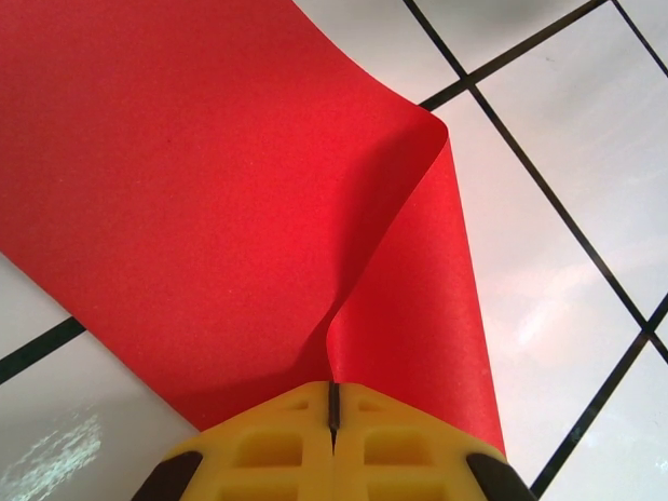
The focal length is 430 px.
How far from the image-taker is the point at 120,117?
97 millimetres

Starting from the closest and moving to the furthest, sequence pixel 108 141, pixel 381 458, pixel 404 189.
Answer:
1. pixel 381 458
2. pixel 108 141
3. pixel 404 189

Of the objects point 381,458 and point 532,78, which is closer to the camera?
point 381,458

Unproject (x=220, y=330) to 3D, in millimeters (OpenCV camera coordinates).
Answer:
(-25, 17, 92)

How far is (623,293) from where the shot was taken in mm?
140

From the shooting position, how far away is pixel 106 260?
8.8cm

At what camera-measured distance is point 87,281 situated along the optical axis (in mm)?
86

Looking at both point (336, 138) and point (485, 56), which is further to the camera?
point (485, 56)

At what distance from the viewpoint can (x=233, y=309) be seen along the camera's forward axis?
0.309 feet

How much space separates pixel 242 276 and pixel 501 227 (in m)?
0.08

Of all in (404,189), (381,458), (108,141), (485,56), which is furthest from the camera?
(485,56)

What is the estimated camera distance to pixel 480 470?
6.0 centimetres

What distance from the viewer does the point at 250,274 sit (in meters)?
0.10

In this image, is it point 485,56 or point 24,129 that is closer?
point 24,129

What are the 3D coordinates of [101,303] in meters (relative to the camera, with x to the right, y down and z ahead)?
(-0.048, 0.011, 0.086)

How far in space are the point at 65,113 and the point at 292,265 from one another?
6.1cm

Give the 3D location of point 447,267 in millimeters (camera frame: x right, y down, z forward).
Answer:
(29, 4, 108)

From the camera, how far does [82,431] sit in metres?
0.08

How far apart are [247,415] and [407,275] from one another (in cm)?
5.0

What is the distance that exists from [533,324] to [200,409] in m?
0.09

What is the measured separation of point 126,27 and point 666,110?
199 millimetres

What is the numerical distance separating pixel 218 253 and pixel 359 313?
3.6 cm

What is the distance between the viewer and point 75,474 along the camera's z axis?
79mm
